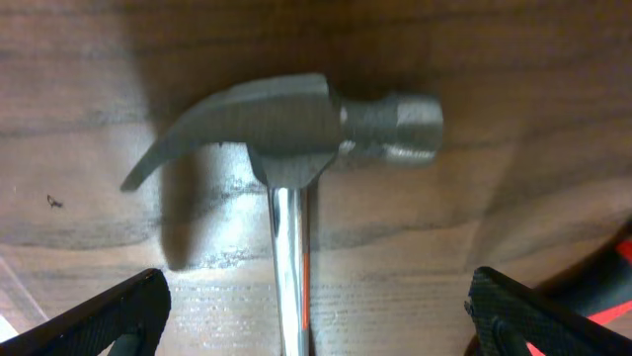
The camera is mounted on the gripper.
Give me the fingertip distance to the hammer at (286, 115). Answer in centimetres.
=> about 5.8 cm
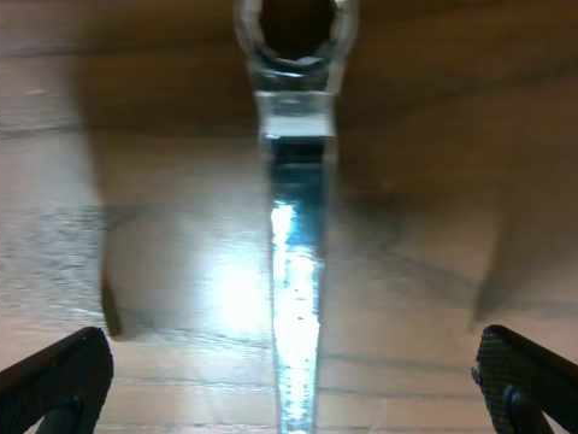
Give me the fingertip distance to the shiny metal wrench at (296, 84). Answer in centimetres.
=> about 6.3 cm
